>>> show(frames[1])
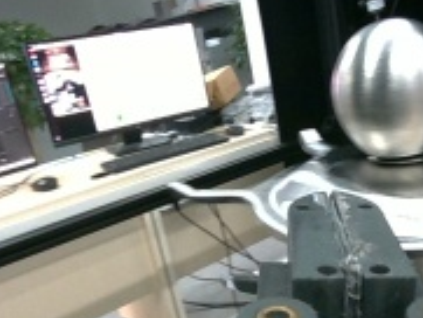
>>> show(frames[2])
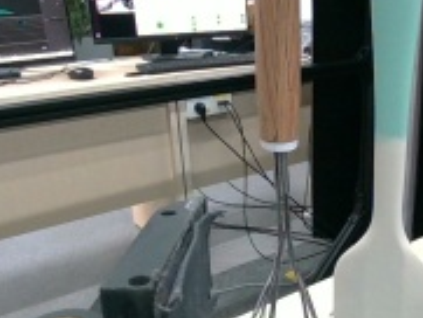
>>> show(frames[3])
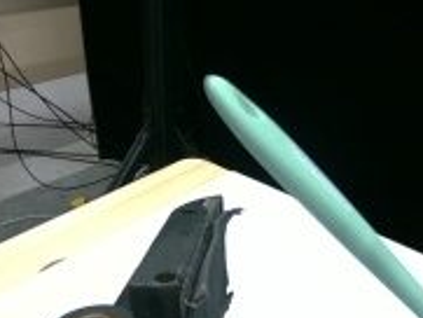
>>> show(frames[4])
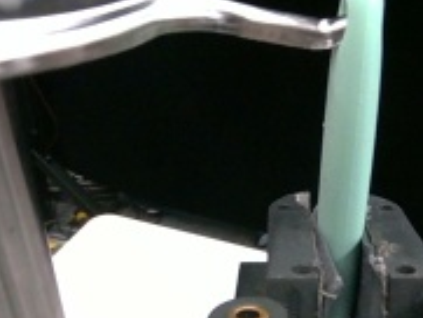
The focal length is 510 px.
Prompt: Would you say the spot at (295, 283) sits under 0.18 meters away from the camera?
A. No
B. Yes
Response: B

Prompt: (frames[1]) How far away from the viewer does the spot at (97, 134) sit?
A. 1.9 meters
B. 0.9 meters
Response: A

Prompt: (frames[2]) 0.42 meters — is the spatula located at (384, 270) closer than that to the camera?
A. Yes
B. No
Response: A

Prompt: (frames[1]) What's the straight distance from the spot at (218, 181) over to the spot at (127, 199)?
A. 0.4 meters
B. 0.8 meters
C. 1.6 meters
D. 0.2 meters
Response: D

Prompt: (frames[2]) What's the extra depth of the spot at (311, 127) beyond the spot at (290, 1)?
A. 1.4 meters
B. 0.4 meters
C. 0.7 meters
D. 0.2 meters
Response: A

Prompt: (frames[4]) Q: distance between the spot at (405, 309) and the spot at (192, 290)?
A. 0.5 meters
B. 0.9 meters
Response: A

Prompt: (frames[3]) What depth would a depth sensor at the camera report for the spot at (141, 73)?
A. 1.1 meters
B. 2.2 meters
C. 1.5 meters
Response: C

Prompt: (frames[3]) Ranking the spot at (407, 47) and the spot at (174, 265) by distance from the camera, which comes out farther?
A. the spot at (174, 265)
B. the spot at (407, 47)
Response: B

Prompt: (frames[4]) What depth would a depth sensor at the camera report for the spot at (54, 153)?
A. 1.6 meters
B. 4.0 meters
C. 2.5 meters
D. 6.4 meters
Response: A

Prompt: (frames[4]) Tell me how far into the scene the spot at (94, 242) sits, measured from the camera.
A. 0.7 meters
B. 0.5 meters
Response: A

